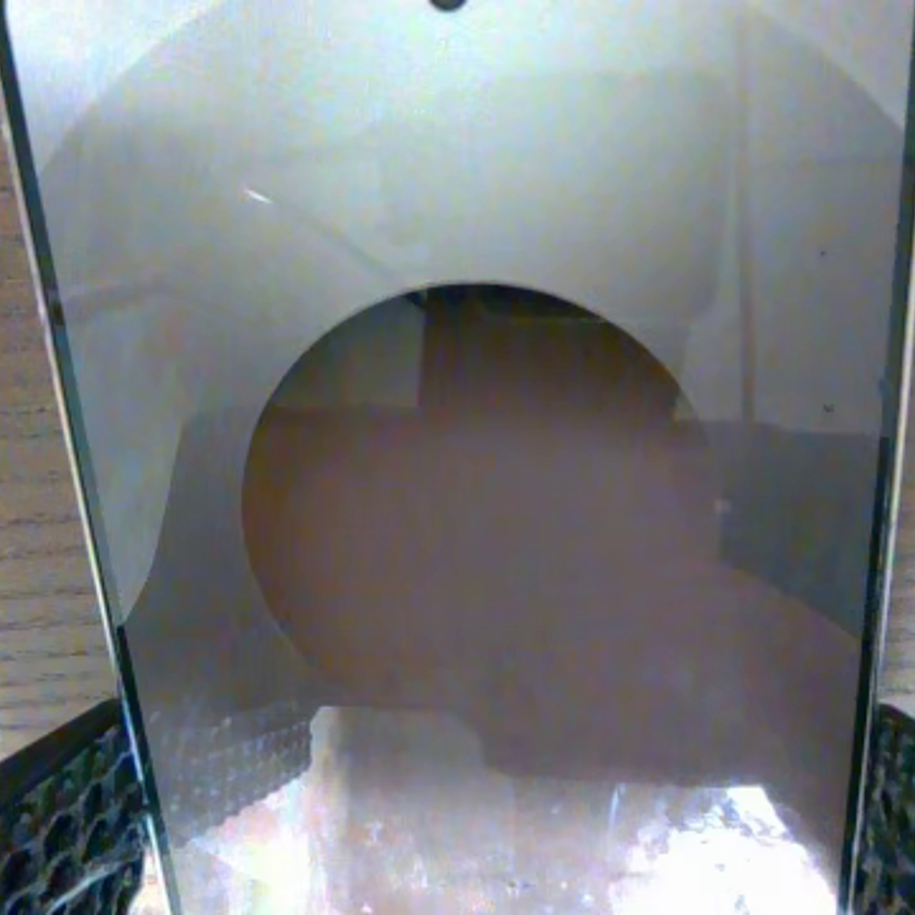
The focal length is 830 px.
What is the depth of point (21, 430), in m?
0.09
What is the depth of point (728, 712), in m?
0.09
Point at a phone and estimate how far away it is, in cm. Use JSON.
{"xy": [476, 252], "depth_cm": 7.6}
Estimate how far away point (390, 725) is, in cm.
9.0
